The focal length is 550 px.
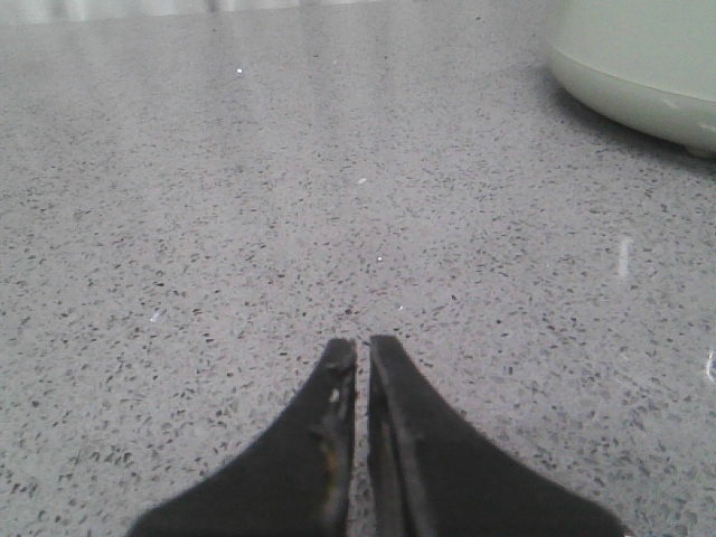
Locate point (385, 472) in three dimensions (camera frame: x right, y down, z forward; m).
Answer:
(0.004, 0.036, 0.088)

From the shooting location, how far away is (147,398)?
6.82 inches

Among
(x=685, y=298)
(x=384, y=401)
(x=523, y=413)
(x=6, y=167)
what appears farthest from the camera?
(x=6, y=167)

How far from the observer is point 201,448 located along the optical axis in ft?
0.519

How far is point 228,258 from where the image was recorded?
23.1 centimetres

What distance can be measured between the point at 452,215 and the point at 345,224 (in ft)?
0.159

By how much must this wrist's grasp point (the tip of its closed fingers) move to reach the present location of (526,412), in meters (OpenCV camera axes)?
(0.049, 0.015, 0.045)

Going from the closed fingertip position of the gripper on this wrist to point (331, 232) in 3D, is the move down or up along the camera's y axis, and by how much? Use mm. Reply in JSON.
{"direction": "up", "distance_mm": 39}

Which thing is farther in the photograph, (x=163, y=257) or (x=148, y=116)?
(x=148, y=116)

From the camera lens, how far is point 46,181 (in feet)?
0.971

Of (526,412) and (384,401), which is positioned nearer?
(384,401)

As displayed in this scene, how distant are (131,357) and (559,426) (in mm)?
138

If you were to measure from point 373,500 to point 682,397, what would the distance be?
0.369 feet

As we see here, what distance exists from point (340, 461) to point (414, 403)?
21mm

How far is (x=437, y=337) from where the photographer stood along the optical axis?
0.188 m

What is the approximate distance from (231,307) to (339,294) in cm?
4.1

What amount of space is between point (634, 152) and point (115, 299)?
0.255 meters

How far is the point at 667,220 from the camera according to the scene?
0.236m

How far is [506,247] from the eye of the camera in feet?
0.742

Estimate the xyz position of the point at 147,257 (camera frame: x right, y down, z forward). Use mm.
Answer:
(-89, 5, 234)

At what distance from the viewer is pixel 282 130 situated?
1.101ft

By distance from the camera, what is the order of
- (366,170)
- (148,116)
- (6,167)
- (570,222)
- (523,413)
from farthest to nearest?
1. (148,116)
2. (6,167)
3. (366,170)
4. (570,222)
5. (523,413)

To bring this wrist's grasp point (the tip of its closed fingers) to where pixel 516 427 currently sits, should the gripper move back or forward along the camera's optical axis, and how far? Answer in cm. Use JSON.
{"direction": "forward", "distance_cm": 4.1}

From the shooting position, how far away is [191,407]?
17.0 cm

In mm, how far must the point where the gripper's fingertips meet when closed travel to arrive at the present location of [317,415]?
38

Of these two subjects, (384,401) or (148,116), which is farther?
(148,116)

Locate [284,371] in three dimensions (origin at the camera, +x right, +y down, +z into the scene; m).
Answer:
(-0.024, 0.041, 0.179)
